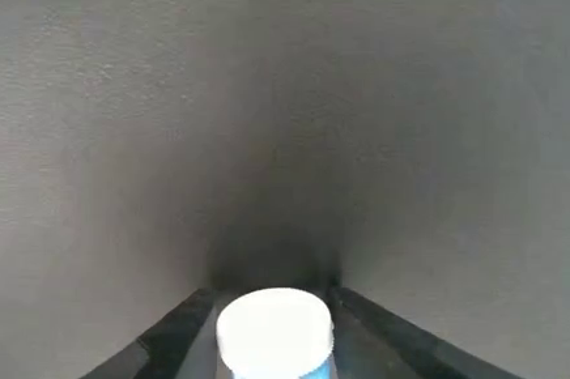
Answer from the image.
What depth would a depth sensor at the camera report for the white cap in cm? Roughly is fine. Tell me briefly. Somewhere near 9 cm.
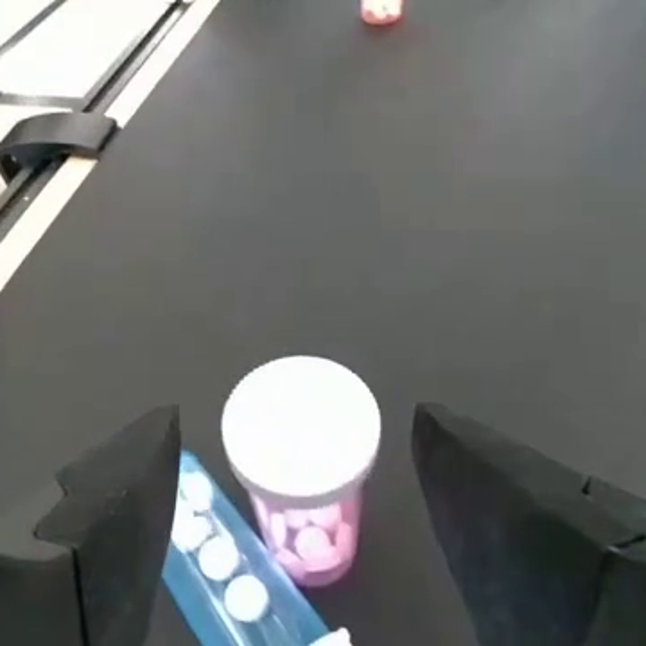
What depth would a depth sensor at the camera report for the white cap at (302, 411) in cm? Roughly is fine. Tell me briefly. Somewhere near 10 cm.
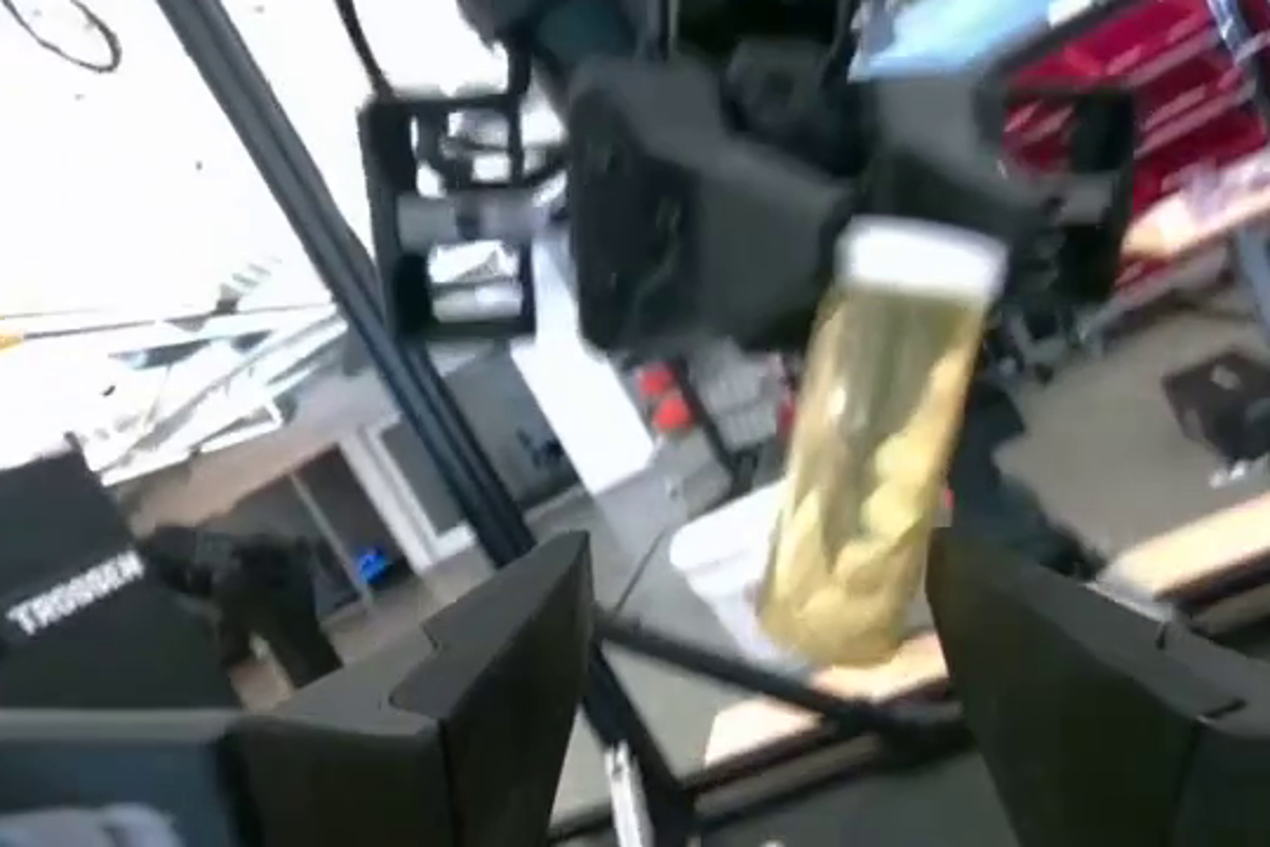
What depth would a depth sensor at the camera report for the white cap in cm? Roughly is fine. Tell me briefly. Somewhere near 10 cm.
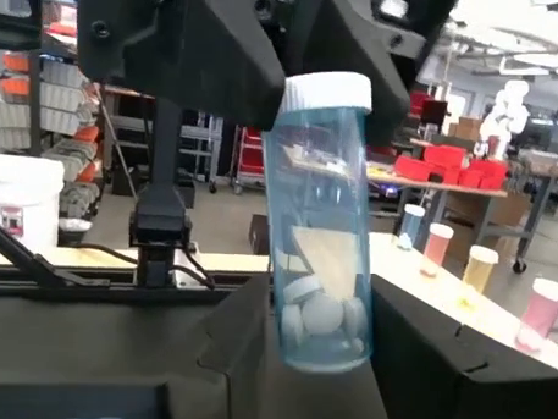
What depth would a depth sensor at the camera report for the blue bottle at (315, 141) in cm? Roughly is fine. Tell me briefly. Somewhere near 8 cm.
